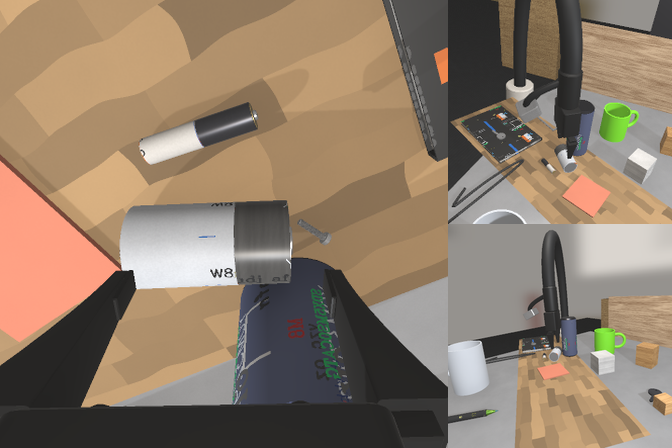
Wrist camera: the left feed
the tile at (16,249) forward offset from the gripper tips along the gripper's axis	1.6 inches
gripper-frame up/down to the battery at (207,244)	up 0.3 inches
side shift to align with the battery at (207,244)	left 0.3 inches
